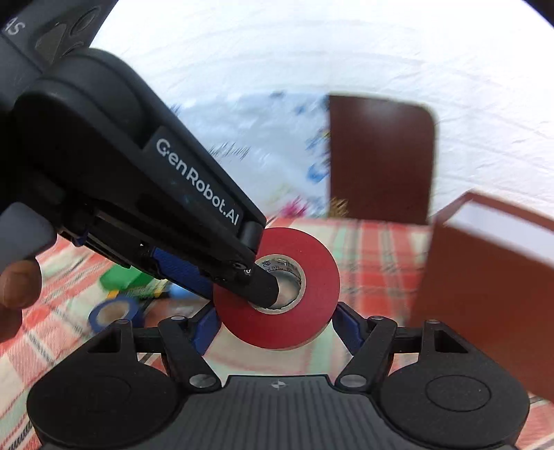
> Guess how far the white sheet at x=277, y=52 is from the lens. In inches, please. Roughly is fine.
about 15 in
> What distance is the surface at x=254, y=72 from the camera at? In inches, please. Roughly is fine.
about 16 in
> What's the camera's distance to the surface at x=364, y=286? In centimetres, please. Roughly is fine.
about 27 cm
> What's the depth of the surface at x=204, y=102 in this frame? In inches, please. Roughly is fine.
about 18 in
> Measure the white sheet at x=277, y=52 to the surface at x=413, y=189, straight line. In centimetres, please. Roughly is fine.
about 37 cm
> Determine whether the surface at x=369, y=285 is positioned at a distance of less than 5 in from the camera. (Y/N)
N
